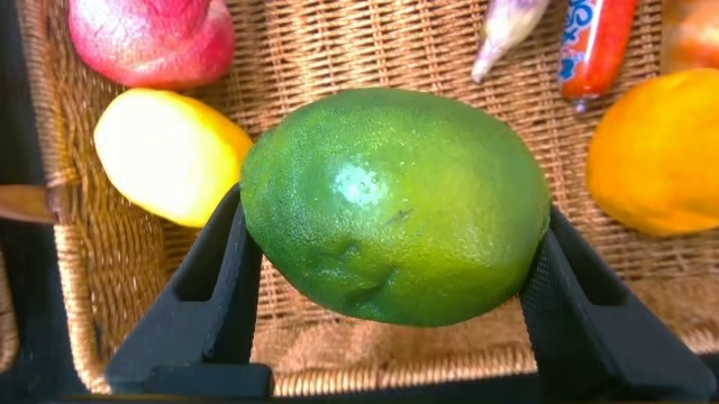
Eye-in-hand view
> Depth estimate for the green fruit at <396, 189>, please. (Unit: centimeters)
Roughly 7.8 centimeters.
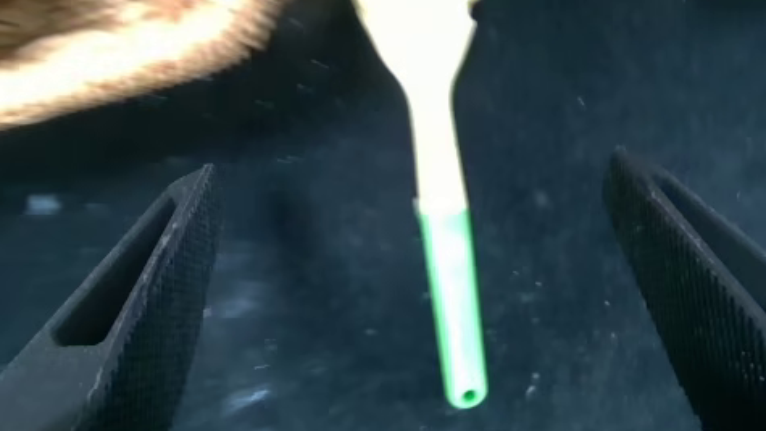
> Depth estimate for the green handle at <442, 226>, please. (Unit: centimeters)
Roughly 16.7 centimeters.
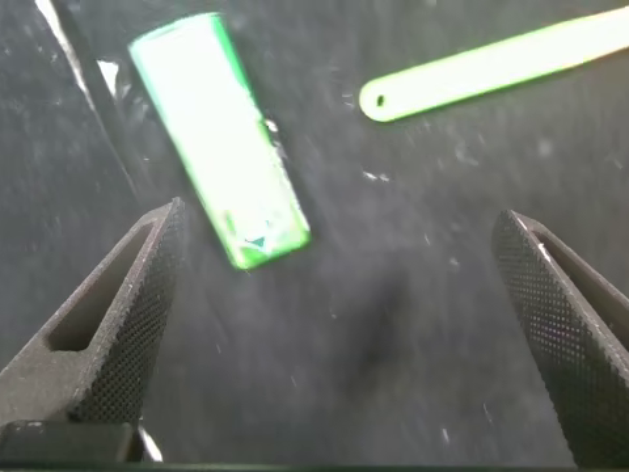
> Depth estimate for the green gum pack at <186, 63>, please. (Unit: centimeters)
Roughly 13.3 centimeters.
